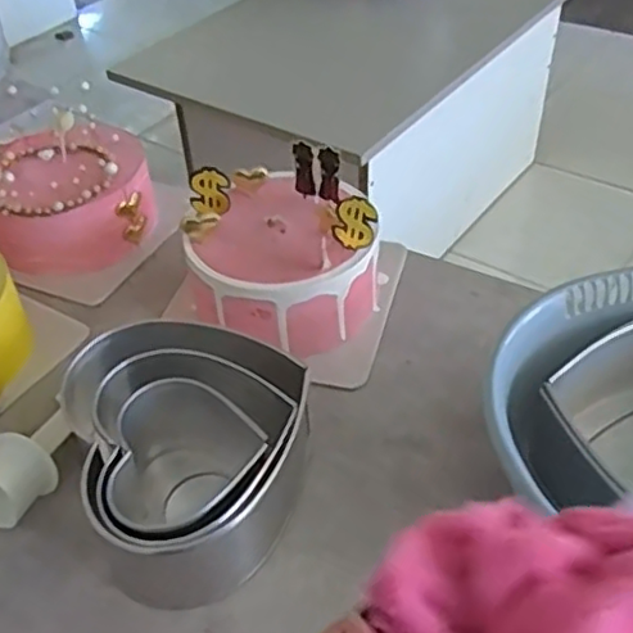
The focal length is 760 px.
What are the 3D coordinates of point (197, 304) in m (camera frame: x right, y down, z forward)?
(-0.116, -0.011, 0.739)

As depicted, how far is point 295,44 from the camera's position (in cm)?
141.0

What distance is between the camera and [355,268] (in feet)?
2.17

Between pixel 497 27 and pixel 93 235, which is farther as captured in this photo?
pixel 497 27

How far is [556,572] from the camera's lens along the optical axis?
9.20 inches

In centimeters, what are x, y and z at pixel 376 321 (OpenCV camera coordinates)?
(5.7, 0.5, 72.2)

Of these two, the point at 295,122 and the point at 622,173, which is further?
the point at 622,173

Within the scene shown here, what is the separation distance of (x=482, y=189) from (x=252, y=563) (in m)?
1.17

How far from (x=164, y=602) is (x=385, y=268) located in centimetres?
38.9

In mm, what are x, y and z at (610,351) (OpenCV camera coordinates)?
(220, 26, 573)

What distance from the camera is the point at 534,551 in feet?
0.78

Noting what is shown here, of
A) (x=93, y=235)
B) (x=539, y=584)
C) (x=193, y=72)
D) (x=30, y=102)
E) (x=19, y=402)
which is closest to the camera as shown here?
(x=539, y=584)

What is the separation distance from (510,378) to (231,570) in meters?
0.24

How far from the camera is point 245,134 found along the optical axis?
1.41m

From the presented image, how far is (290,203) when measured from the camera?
0.73 m

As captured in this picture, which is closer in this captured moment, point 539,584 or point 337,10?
point 539,584

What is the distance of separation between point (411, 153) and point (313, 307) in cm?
59.6

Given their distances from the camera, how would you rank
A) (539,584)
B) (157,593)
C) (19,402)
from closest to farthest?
1. (539,584)
2. (157,593)
3. (19,402)

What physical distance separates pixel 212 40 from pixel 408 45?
37.2 cm

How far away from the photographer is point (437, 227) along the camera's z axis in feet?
4.80

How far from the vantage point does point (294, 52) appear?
1.41 m

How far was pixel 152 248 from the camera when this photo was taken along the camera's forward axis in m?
0.83

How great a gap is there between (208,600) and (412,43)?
1.18 m
